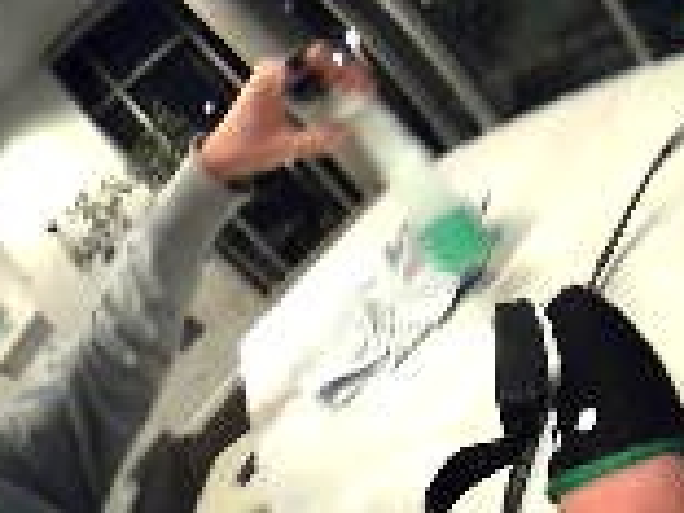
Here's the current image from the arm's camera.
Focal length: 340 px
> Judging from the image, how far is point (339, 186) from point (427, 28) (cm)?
202
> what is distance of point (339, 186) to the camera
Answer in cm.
386
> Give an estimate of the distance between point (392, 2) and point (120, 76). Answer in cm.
285
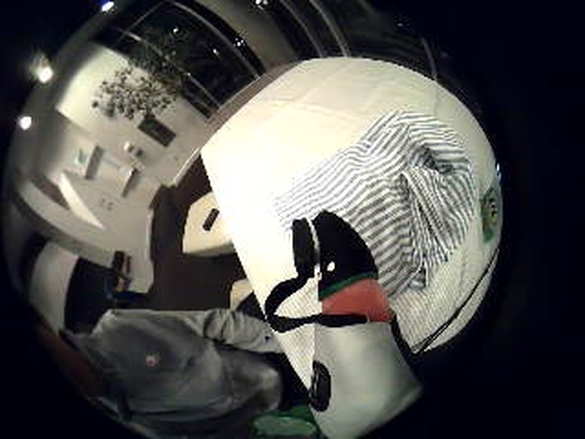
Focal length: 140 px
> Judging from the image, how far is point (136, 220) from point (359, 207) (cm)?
339
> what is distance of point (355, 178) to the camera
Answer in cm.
17
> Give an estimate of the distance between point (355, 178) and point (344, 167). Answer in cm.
3
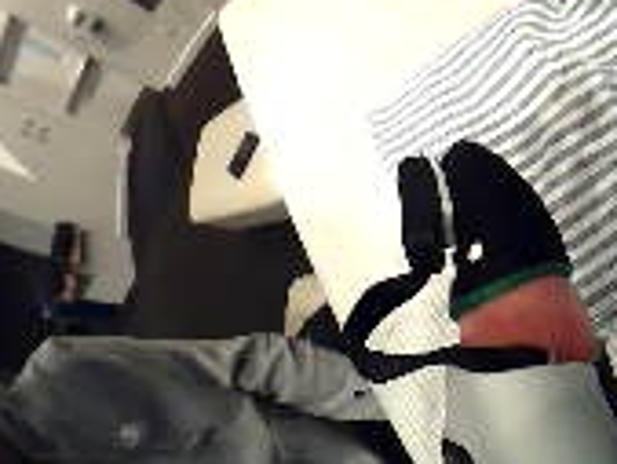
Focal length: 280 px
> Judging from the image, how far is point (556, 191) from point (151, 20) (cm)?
302
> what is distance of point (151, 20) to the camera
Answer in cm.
190
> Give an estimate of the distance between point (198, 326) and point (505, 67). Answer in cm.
162
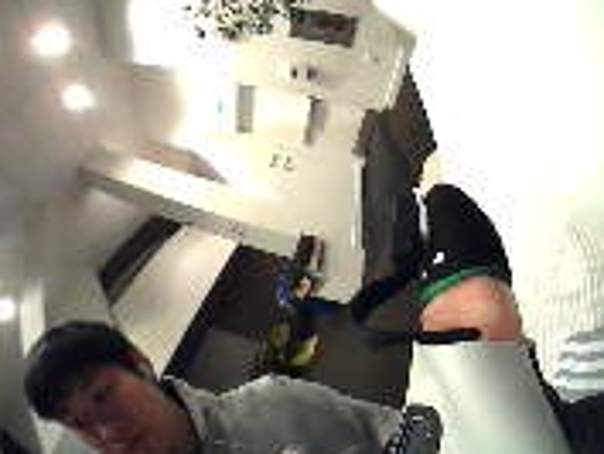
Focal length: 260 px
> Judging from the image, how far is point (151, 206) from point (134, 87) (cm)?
199
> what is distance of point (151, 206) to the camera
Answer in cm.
325
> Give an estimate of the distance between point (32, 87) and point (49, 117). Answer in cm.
50
